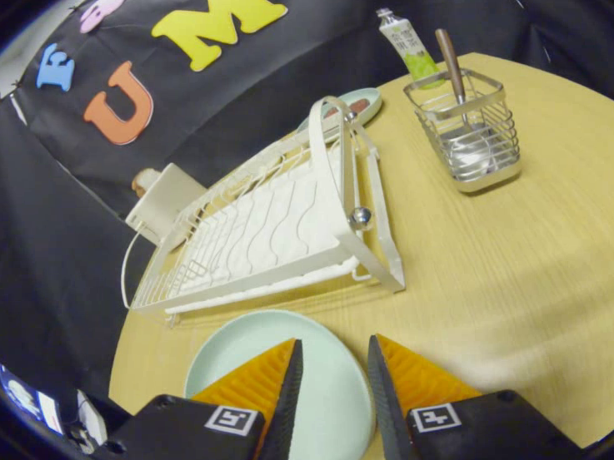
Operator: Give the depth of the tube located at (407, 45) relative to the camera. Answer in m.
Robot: 0.326 m
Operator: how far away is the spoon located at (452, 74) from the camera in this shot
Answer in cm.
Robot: 17.5 cm
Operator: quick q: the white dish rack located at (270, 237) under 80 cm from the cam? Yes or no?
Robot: yes
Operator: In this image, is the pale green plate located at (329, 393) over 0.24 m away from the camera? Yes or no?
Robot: no
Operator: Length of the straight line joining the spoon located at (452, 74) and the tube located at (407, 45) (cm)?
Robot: 25.6 cm
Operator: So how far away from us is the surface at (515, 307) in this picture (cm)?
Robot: 13.0 cm
